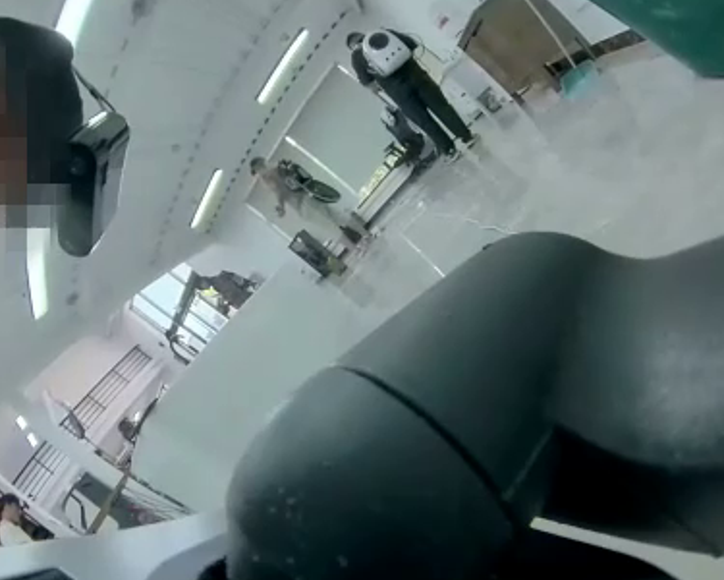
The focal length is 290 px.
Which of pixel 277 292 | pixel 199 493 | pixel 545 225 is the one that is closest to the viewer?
pixel 545 225

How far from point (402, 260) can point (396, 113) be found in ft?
12.793

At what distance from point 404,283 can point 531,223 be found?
722mm

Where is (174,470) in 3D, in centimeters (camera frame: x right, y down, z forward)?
(-76.1, 69.9, 89.5)

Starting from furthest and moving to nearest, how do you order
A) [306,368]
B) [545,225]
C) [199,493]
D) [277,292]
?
[277,292]
[306,368]
[199,493]
[545,225]

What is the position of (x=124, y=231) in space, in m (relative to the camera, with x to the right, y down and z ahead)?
(-3.358, -0.987, 3.525)

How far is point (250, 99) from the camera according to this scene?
14.156ft

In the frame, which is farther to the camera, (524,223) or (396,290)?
(396,290)

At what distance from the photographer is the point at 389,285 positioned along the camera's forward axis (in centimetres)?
169.2

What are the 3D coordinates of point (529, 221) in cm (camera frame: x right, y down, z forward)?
(52.1, -22.8, 86.2)

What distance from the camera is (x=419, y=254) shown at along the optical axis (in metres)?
1.599

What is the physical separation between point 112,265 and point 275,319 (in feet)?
13.047

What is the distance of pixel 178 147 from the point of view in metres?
3.577

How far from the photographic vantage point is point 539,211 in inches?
33.60

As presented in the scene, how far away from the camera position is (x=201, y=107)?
342.3 centimetres

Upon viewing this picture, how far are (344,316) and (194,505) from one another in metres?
1.483

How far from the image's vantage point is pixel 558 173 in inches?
36.34

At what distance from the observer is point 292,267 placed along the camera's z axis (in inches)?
78.90

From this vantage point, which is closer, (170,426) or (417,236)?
(170,426)

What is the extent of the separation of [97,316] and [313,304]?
13.921 feet

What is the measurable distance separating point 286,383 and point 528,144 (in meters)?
1.737

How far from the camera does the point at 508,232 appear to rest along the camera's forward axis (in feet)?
3.036

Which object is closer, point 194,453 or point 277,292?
point 194,453
